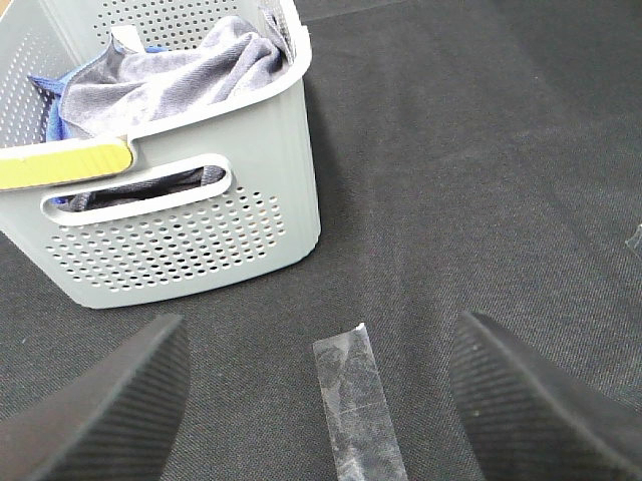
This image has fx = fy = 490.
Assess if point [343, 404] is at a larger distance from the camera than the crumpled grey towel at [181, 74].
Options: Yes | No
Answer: No
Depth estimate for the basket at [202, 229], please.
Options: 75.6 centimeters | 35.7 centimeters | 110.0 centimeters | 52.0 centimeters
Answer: 35.7 centimeters
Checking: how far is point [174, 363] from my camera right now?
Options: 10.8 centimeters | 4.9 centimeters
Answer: 10.8 centimeters
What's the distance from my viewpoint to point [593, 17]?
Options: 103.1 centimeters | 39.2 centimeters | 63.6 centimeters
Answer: 63.6 centimeters
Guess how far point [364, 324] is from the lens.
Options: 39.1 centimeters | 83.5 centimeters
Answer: 39.1 centimeters
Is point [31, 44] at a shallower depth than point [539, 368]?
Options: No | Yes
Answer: No
